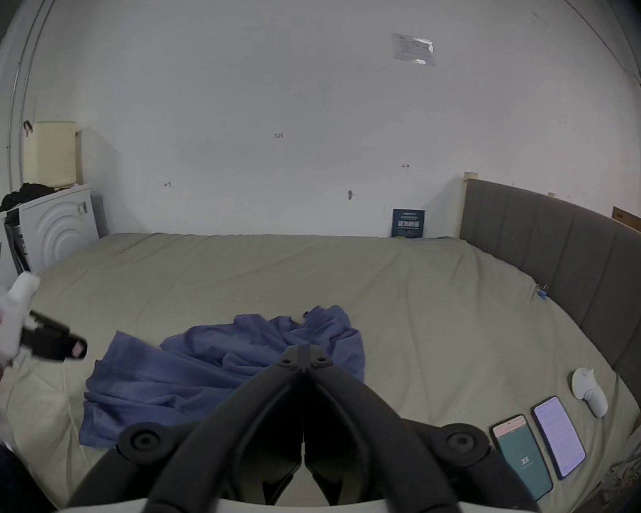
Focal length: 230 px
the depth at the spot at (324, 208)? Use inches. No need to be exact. around 44 in
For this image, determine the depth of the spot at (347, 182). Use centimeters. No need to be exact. around 106 cm
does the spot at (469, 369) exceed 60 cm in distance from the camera nope
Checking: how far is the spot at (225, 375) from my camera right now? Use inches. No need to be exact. around 12 in
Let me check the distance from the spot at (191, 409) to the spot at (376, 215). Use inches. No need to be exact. around 42 in
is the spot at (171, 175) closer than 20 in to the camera nope
